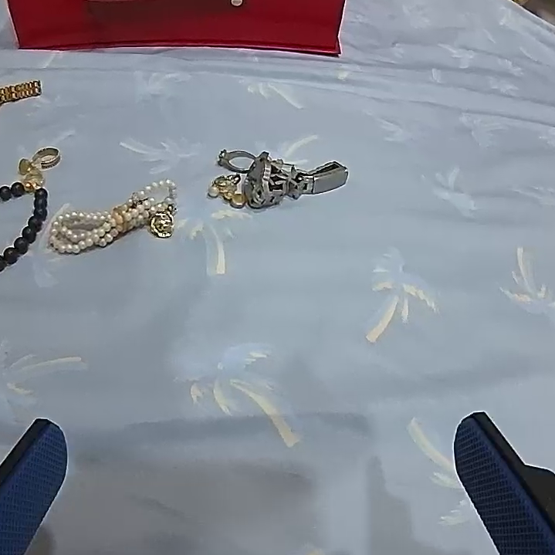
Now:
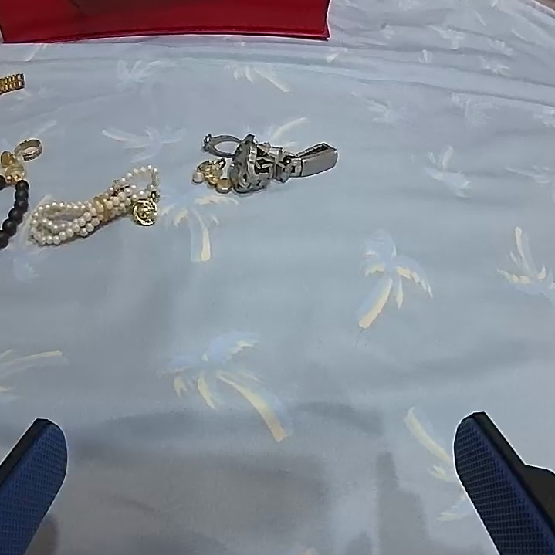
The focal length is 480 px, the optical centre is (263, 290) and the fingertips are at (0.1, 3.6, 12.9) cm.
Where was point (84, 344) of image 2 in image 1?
[101, 351]
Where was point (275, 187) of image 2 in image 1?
[288, 203]
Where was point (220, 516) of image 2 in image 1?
[234, 516]
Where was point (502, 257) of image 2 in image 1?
[504, 276]
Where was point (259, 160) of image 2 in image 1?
[273, 177]
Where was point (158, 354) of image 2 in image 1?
[173, 362]
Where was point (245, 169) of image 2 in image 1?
[259, 185]
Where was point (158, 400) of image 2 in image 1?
[174, 406]
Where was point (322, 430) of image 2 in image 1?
[331, 436]
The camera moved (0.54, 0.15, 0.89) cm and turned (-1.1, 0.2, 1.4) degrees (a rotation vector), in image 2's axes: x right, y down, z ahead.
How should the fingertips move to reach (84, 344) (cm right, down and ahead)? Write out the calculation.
In image 1: (101, 351)
Lens distortion: too large to triangulate
Estimated depth ≈ 18.3 cm
Right of the camera ≈ -7.2 cm
Down from the camera ≈ 2.2 cm
From the fingertips = (right, down, depth) − fingertips = (-7.2, 2.2, 18.3) − (0.1, 3.6, 12.9) = (-7.3, -1.4, 5.4) cm
Between the fingers? no
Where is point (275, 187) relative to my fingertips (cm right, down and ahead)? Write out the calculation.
In image 1: (288, 203)
Lens distortion: small
Without the rotation = (288, 203) rotated by (1.1, -0.2, -1.4) degrees = (284, 193)
Shift in x = 284 − 275 = 9 px, too small to triangulate
Estimated depth ≈ 25.4 cm
Right of the camera = (x − centre x) × depth / focal length = (275 − 263) × 25.4 / 480 = 0.6 cm
Down from the camera = (y − centre y) × depth / focal length = (187 − 290) × 25.4 / 480 = -5.5 cm
From the fingertips = (right, down, depth) − fingertips = (0.6, -5.5, 25.4) − (0.1, 3.6, 12.9) = (0.5, -9.1, 12.5) cm
Between the fingers? no
